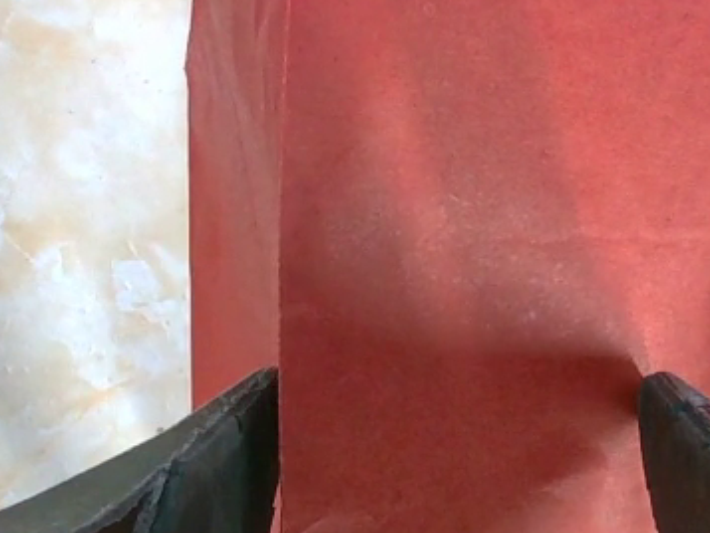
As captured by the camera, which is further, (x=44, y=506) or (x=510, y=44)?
(x=510, y=44)

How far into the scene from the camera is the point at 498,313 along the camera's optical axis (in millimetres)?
128

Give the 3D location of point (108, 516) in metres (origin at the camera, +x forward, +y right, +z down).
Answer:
(0.085, -0.026, 0.026)

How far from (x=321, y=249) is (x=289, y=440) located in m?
0.030

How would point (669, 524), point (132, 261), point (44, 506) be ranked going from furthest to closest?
1. point (132, 261)
2. point (669, 524)
3. point (44, 506)

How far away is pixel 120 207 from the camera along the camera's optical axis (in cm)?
25.2

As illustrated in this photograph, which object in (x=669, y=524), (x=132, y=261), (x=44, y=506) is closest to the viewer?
(x=44, y=506)

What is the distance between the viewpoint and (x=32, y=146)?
242 millimetres

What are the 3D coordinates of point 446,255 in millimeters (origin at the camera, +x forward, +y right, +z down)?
(126, 15, -2)

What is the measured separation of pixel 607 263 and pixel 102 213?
0.559 feet

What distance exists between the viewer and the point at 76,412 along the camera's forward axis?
0.265 meters

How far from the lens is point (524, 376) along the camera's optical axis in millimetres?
130

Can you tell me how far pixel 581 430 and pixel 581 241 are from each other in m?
0.033

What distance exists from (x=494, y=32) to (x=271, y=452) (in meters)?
0.082

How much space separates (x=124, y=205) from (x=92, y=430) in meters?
0.076

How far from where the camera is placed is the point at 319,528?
0.408ft

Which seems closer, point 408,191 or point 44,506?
point 44,506

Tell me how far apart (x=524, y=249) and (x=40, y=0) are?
0.560ft

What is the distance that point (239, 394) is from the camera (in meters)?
0.134

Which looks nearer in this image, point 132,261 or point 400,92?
point 400,92

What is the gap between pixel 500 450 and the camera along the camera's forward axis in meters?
0.130

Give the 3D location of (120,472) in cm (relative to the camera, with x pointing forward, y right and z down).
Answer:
(9.9, -2.9, 2.6)

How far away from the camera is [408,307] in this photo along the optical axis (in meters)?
0.125
